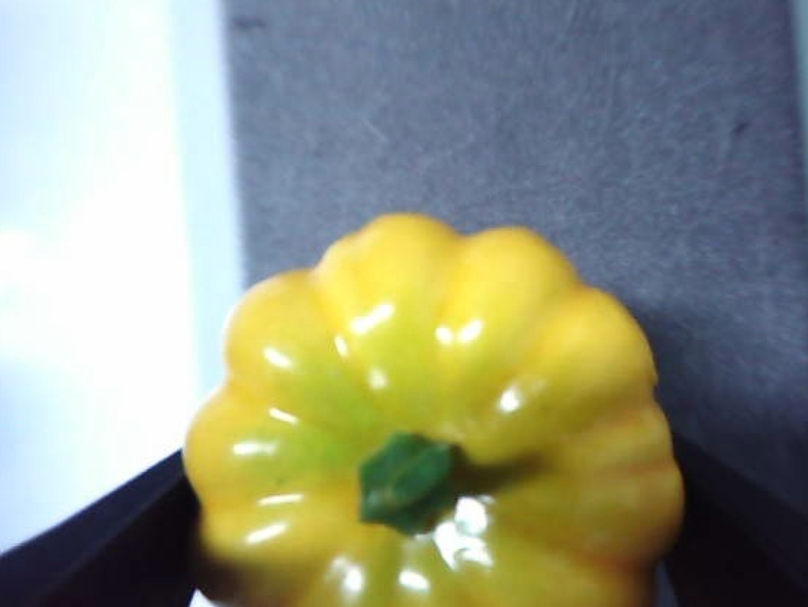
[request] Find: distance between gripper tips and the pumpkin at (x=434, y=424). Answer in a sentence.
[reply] The pumpkin at (x=434, y=424) lies roughly 3.4cm from the fingertips.
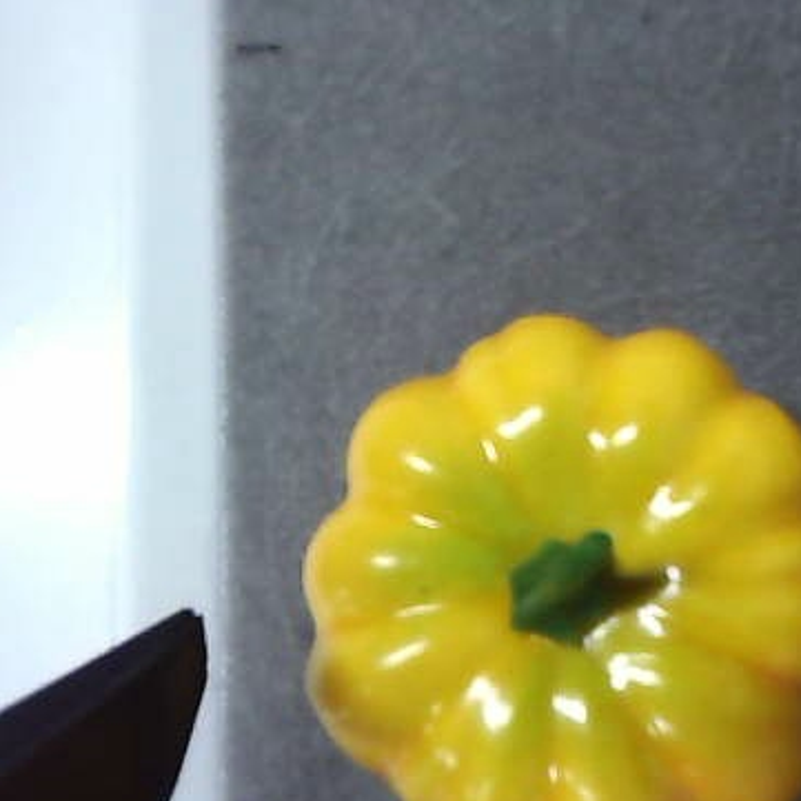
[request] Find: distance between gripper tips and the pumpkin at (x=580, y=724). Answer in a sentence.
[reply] The pumpkin at (x=580, y=724) lies roughly 1.1cm from the fingertips.
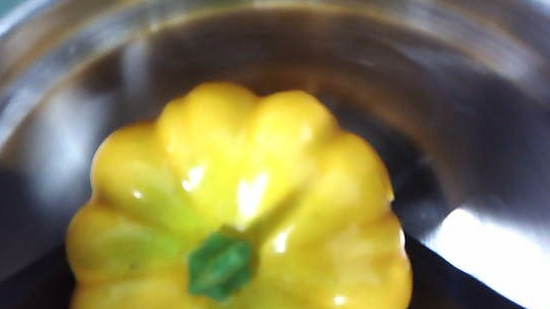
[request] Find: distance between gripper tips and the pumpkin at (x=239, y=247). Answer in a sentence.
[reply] The pumpkin at (x=239, y=247) lies roughly 4.2cm from the fingertips.
